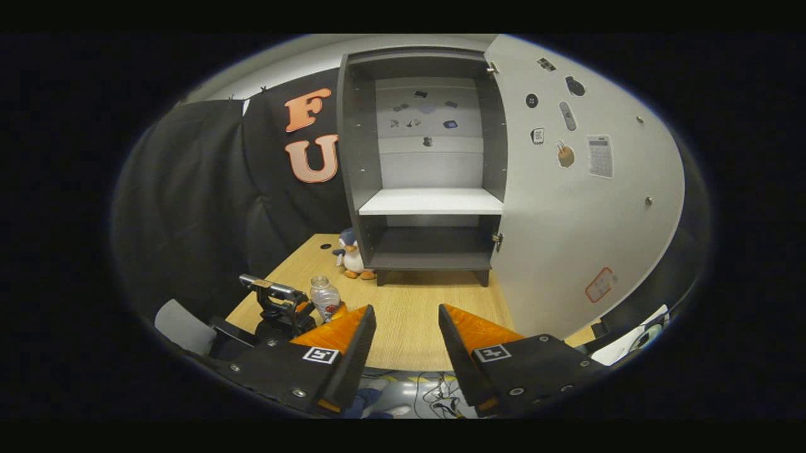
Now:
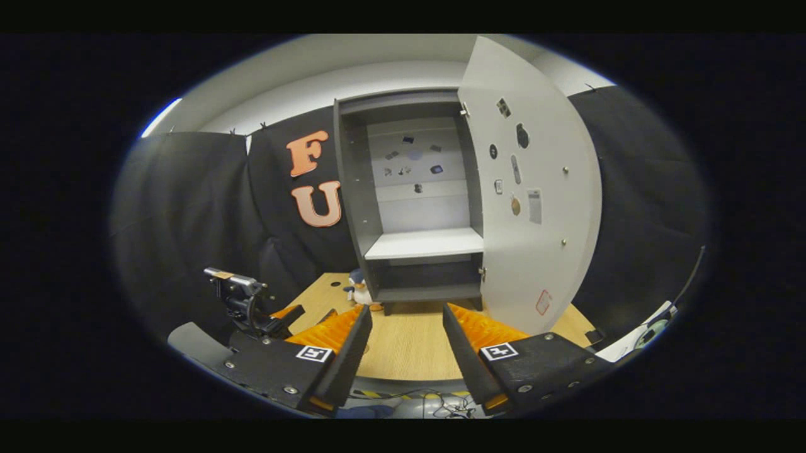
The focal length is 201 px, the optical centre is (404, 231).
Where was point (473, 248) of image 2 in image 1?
[487, 209]
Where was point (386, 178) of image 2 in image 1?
[392, 129]
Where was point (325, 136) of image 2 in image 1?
[327, 92]
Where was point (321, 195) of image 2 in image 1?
[317, 150]
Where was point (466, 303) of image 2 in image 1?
[470, 276]
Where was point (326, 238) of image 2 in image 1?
[319, 195]
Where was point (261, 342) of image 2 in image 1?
on the gripper
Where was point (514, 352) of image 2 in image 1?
on the gripper
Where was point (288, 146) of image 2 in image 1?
[287, 104]
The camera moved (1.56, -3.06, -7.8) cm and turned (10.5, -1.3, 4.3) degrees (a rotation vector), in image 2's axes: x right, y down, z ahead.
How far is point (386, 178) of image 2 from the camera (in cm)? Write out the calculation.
Match in image 1: (392, 129)
Lens distortion: too large to triangulate
Estimated depth ≈ 71.8 cm
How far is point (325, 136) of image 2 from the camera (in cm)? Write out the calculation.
Match in image 1: (327, 92)
Lens distortion: too large to triangulate
Estimated depth ≈ 80.7 cm
